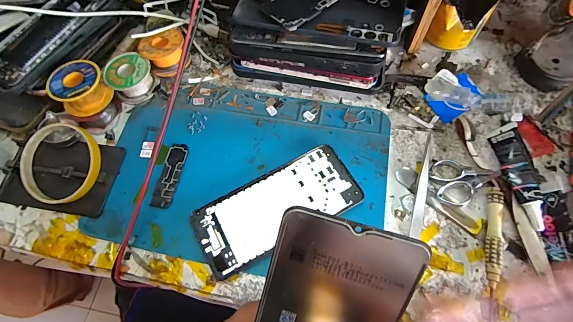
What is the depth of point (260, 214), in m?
0.31
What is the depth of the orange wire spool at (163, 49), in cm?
38.1
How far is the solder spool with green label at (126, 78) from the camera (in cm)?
37.3
